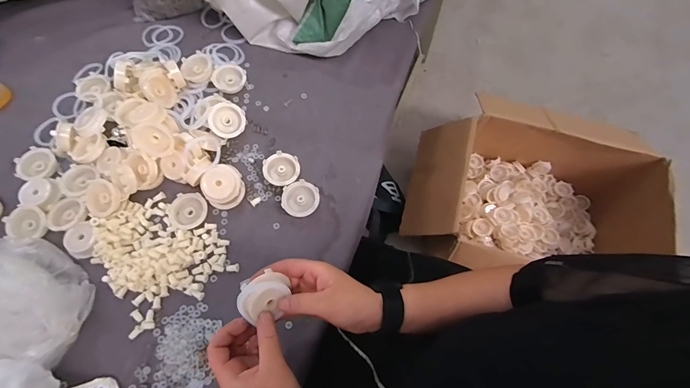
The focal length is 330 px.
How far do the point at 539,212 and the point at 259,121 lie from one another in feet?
3.063

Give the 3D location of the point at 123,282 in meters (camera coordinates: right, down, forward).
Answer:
(-0.297, 0.119, 0.447)

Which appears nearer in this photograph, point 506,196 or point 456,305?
point 456,305

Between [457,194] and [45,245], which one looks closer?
[45,245]

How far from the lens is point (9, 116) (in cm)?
57.8

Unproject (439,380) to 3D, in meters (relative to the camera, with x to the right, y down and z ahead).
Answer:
(0.107, 0.212, 0.379)

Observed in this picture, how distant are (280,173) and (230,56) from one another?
0.250 meters

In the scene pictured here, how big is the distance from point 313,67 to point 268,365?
1.554ft

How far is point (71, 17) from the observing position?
647 millimetres

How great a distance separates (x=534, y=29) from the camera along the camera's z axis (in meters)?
1.725

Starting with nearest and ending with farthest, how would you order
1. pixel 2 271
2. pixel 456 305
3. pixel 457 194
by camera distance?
pixel 456 305, pixel 2 271, pixel 457 194

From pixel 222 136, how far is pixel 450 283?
1.274 feet

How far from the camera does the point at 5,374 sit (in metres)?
0.323

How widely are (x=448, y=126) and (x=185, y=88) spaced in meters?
0.717

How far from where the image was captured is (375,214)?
953mm

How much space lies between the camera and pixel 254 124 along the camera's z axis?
1.787ft

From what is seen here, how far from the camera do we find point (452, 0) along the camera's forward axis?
1.732 metres

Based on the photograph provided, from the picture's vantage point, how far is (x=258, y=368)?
30.7 centimetres

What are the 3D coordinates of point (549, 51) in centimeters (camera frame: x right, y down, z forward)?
(104.2, -72.8, 169.8)

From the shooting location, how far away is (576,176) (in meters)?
1.097

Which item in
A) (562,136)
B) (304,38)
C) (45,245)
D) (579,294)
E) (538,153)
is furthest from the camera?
(538,153)

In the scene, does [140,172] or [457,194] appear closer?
[140,172]

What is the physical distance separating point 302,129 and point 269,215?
155 millimetres
